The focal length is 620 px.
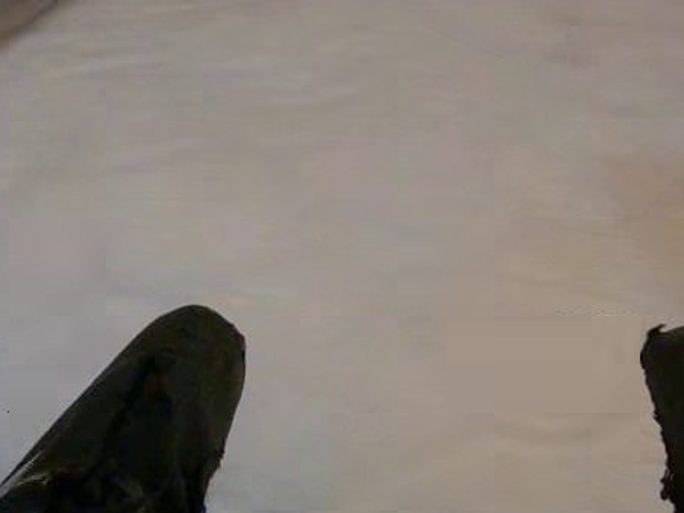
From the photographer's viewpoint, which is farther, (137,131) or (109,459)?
(137,131)

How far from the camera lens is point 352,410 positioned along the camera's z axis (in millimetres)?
246

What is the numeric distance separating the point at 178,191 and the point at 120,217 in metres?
0.034

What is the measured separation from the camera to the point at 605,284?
28.5 centimetres

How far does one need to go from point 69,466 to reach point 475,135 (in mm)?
352

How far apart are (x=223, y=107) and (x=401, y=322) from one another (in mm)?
216

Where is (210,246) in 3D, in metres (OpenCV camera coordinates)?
(-0.066, -0.005, 0.319)

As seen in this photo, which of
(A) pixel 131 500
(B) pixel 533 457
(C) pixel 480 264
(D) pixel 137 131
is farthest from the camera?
(D) pixel 137 131

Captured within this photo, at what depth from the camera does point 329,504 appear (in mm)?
224

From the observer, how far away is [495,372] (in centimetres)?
25.2

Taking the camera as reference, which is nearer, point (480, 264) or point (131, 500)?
point (131, 500)

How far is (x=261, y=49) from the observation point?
473 mm

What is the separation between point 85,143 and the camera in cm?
39.0

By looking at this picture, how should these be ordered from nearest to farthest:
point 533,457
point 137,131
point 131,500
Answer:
point 131,500 → point 533,457 → point 137,131

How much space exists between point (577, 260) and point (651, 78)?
0.216 m

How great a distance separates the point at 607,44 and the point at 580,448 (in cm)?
36.3

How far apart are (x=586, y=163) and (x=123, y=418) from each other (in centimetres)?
34.2

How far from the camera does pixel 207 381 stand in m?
0.086

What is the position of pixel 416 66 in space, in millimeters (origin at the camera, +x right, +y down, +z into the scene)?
(55, -138, 449)

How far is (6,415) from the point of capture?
10.30 inches

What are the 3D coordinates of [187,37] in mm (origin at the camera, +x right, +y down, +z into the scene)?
(-118, -168, 491)

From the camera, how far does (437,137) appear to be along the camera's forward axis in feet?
1.252

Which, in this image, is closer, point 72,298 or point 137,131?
point 72,298
